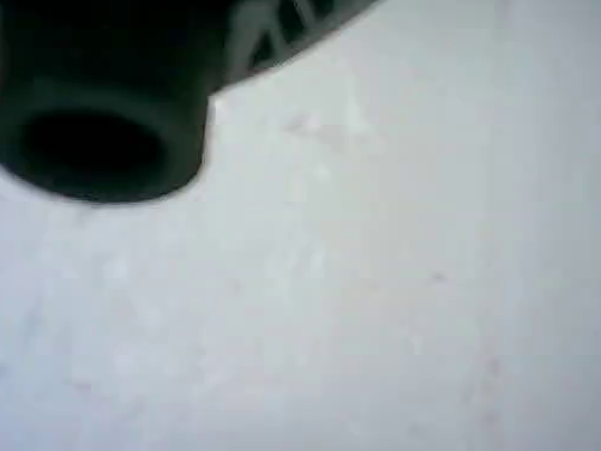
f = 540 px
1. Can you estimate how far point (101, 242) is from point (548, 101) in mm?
~187 mm
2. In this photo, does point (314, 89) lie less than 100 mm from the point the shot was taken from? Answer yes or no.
no
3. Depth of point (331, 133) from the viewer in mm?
~213 mm
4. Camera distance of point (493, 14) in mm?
~198 mm
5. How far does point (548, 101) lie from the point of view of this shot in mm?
~205 mm
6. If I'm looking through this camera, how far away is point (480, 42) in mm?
~201 mm
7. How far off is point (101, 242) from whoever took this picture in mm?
~232 mm
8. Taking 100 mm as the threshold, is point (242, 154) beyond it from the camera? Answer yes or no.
yes
